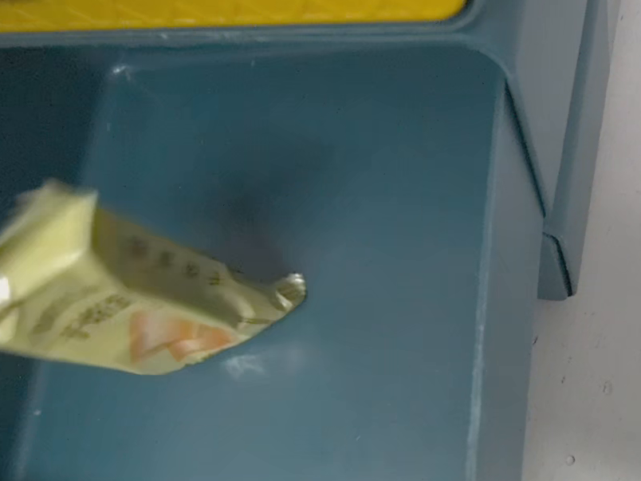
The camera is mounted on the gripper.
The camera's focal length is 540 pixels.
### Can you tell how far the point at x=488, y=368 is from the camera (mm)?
92 mm

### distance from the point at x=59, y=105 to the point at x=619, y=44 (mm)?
240 mm

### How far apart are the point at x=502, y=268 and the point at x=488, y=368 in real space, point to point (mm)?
17 mm

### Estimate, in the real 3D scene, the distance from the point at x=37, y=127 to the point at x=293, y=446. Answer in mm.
149 mm

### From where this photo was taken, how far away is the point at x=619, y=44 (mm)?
236 mm

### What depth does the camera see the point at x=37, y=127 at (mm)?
223 mm

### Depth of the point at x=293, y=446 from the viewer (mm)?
161 mm

